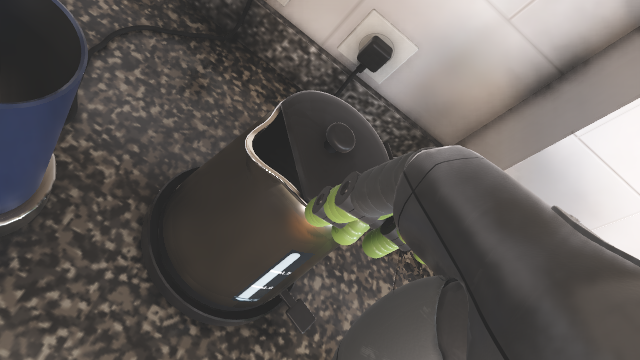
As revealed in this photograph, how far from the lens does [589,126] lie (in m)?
0.523

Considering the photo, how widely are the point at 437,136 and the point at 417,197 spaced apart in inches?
25.24

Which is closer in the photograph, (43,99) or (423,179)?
(423,179)

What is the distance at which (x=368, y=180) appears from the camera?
166mm

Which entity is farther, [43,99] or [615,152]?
[615,152]

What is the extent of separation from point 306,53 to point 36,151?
42.3 cm

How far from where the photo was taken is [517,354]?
75mm

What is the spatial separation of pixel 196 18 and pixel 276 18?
0.379 feet

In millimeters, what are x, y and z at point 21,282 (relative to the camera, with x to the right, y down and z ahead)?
(-254, 87, 400)

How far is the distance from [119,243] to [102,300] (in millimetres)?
58

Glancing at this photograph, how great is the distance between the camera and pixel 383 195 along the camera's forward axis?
0.517 feet

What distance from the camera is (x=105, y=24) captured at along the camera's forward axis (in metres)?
0.569

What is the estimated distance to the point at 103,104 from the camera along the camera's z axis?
0.519 metres

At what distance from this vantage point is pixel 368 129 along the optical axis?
0.406 m

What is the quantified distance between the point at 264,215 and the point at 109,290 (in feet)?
0.615

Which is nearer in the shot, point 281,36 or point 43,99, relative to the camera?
point 43,99

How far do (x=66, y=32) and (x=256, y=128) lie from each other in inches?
5.71

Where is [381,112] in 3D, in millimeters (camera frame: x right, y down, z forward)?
(94, -103, 719)

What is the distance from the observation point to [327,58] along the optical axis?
0.674 m

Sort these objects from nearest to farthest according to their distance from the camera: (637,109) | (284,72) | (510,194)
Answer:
1. (510,194)
2. (637,109)
3. (284,72)

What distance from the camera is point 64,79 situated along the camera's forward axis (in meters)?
0.346

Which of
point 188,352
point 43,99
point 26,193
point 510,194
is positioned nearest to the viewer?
point 510,194

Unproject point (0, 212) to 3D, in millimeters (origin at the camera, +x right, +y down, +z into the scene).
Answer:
(-263, 27, 386)
